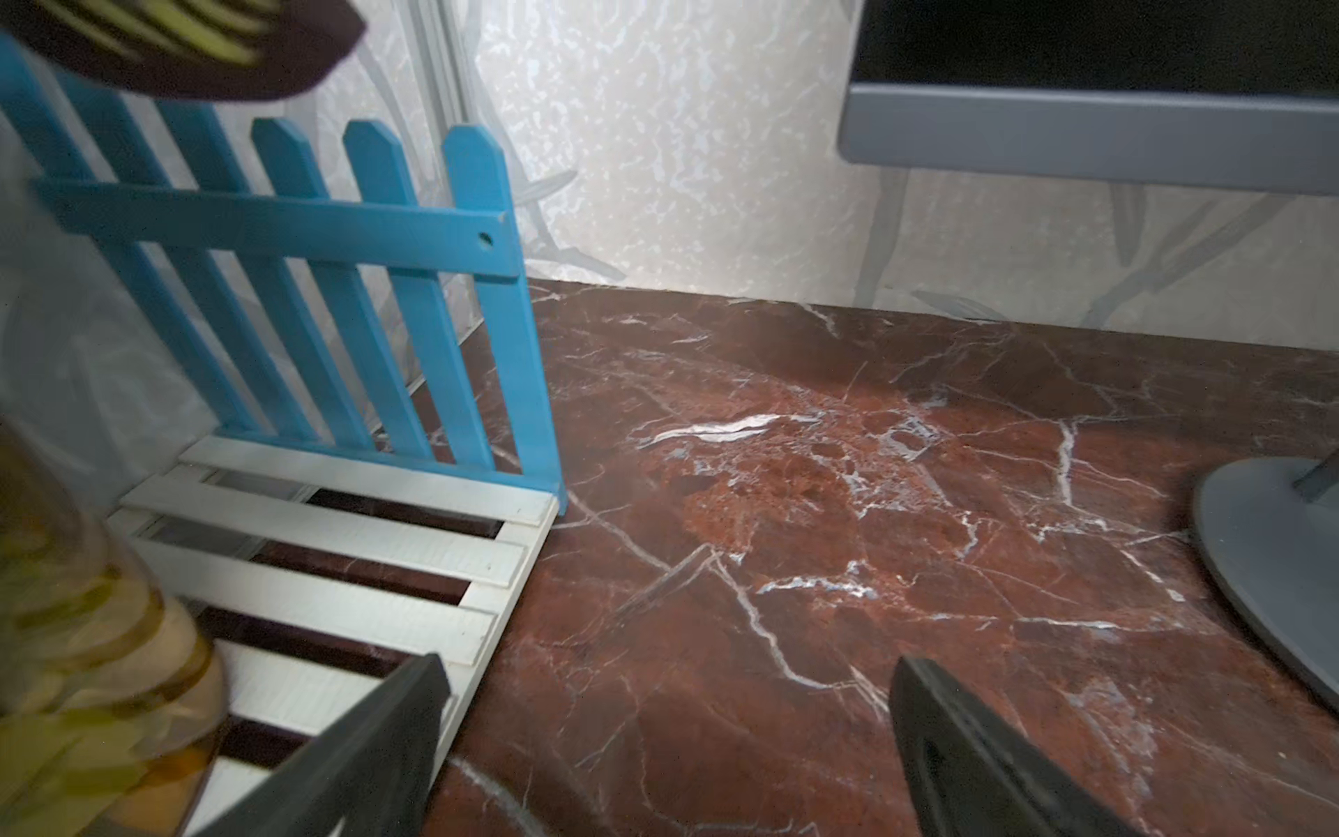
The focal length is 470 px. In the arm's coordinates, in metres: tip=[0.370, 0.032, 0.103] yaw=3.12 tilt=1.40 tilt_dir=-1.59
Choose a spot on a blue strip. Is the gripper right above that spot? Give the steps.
Blue strip: pixel (369, 144)
Spot straight below the gripper: (667, 835)
Offset right in the image ≈ -0.103 m
Offset up in the image ≈ 0.137 m
Image right, in the arm's axes = (cos(yaw), sin(yaw)) = (cos(3.12), sin(3.12)) = (-1.000, 0.022)
Image up, in the arm's axes = (-sin(yaw), cos(yaw)) = (-0.022, -1.000)
Move = offset right * image right + offset up * image up = -0.103 * (-1.000, 0.022) + 0.137 * (-0.022, -1.000) = (0.100, -0.139) m
New position = tip + move = (0.370, 0.032) + (0.100, -0.139) = (0.470, -0.107) m
Length of the move = sqrt(0.100^2 + (-0.139)^2) = 0.171 m
Lined up (within 0.02 m)? 0.171 >= 0.02, so no
